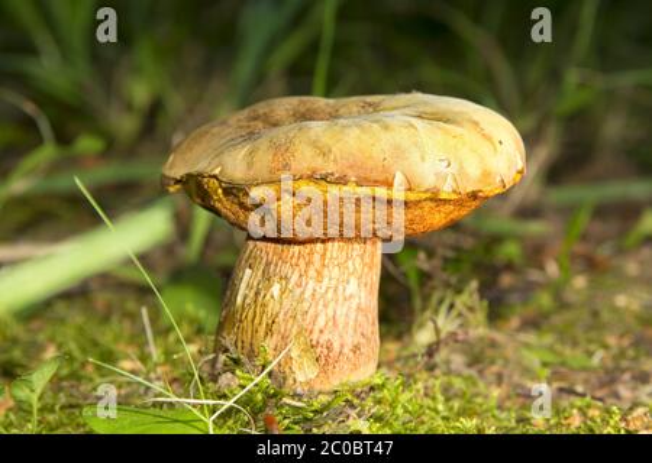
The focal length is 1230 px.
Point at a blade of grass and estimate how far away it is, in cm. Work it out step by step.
Position in the image: (148, 281)
Edges: (76, 177), (203, 397)
Size in pixels = sqrt((203 - 76)^2 + (397 - 177)^2) = 254 px
Actual size ≈ 8.2 cm
Depth = focal length * actual size / size in pixels = 1230 * 8.2 / 254 = 39.7 cm
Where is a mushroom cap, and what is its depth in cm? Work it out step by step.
Position in the image: (351, 156)
Edges: (168, 159), (522, 154)
Size in pixels = sqrt((522 - 168)^2 + (159 - 154)^2) = 354 px
Actual size ≈ 11.3 cm
Depth = focal length * actual size / size in pixels = 1230 * 11.3 / 354 = 39.3 cm
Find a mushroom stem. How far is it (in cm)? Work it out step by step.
Position in the image: (306, 310)
Edges: (225, 300), (377, 319)
Size in pixels = sqrt((377 - 225)^2 + (319 - 300)^2) = 153 px
Actual size ≈ 5.4 cm
Depth = focal length * actual size / size in pixels = 1230 * 5.4 / 153 = 43.4 cm
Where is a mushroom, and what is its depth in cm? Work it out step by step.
Position in the image: (333, 214)
Edges: (218, 330), (467, 102)
Size in pixels = sqrt((467 - 218)^2 + (330 - 102)^2) = 338 px
Actual size ≈ 11.3 cm
Depth = focal length * actual size / size in pixels = 1230 * 11.3 / 338 = 41.1 cm
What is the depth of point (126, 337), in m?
0.531
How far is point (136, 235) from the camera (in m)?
0.329
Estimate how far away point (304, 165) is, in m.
0.381
